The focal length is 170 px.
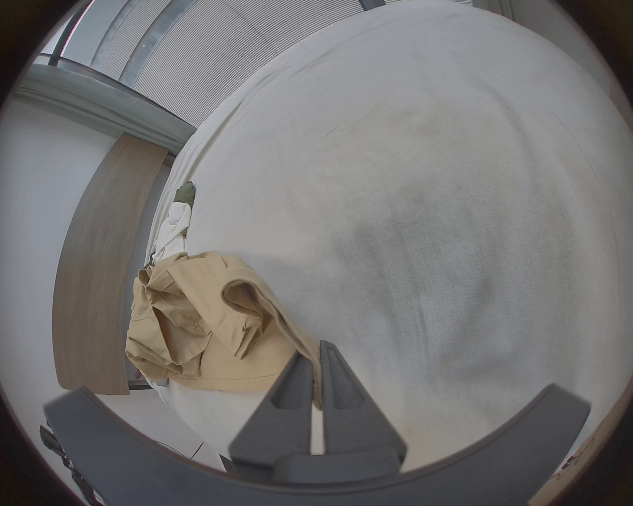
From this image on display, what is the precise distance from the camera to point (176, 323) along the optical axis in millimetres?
174

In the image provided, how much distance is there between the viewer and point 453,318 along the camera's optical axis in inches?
3.32

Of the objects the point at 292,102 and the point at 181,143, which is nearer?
the point at 292,102

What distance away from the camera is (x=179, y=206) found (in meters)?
0.354

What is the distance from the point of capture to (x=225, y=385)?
0.161 meters

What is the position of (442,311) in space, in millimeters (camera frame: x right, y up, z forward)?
(80, -36, 89)

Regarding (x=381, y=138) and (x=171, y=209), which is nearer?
(x=381, y=138)

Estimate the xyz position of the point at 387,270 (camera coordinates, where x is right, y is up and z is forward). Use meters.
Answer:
(0.050, -0.012, 0.115)

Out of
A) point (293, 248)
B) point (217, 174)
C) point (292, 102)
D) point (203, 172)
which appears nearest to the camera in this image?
point (293, 248)

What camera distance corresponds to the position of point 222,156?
1.116ft

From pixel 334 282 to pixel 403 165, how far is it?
0.370 feet

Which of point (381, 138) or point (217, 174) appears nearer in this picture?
point (381, 138)

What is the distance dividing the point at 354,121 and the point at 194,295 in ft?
0.784

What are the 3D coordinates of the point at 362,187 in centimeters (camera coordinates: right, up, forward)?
(4.1, 5.7, 13.9)

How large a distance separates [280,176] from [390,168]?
133mm

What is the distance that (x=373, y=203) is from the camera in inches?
5.17

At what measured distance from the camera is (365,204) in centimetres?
13.5

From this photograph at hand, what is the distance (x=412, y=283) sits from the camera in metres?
0.104

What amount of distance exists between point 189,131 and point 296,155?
4.118ft

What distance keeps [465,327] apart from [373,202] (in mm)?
111

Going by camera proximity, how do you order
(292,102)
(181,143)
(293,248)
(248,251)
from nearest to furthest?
(293,248)
(248,251)
(292,102)
(181,143)

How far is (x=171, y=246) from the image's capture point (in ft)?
1.037

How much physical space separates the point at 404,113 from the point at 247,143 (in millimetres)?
280
